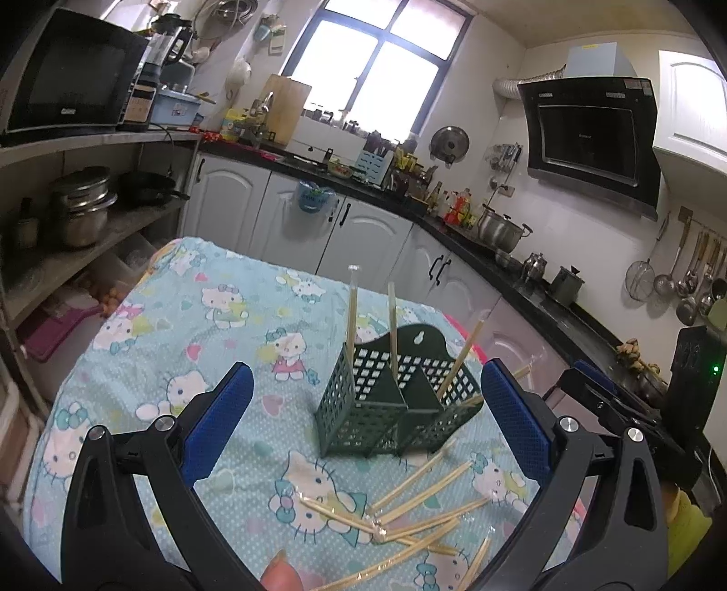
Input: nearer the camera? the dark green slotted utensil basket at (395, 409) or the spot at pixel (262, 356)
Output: the dark green slotted utensil basket at (395, 409)
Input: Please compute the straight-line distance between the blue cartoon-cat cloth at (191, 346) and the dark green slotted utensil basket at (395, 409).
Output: 28 centimeters
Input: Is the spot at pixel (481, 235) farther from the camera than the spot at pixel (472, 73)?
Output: no
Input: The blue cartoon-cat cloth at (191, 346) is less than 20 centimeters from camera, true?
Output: no
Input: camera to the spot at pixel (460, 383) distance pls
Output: 34 centimeters
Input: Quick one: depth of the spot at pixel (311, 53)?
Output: 146 centimeters
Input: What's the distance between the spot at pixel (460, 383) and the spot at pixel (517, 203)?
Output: 156 centimeters
